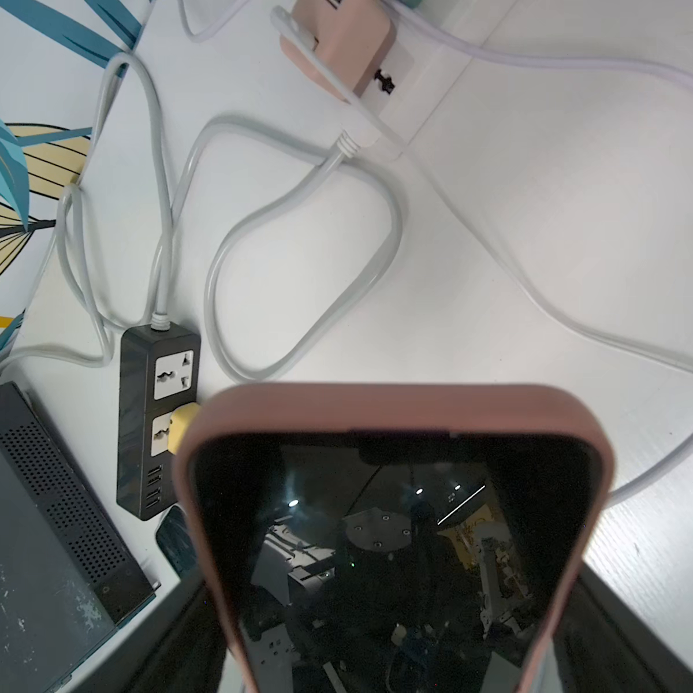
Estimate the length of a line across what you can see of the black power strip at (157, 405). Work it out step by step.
Physical span ≈ 16.1 cm
Edge pixels: (154, 515), (160, 331)
Span in the image = √((160 - 154)² + (515 - 331)²) = 184 px
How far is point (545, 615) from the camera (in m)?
0.078
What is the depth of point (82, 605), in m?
0.407
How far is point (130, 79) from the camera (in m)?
0.321
